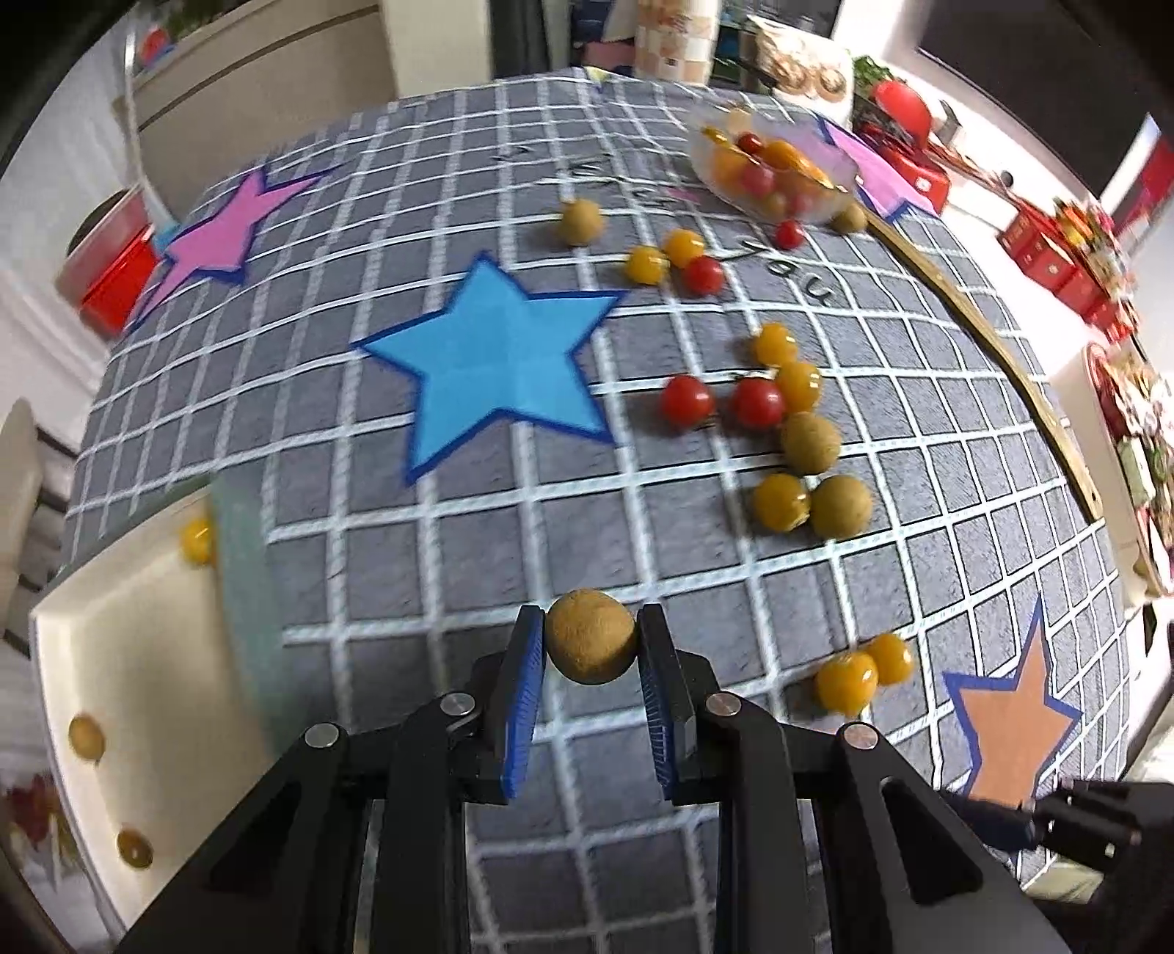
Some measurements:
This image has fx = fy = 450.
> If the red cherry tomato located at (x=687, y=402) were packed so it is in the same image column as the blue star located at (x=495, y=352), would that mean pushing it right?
No.
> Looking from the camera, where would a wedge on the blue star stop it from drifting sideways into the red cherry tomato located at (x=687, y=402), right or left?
Right.
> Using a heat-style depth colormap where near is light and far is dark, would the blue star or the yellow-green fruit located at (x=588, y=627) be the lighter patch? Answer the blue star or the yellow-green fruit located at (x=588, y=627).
The yellow-green fruit.
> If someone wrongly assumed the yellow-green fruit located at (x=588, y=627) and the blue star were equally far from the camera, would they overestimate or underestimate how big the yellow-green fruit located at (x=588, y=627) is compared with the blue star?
Overestimate.
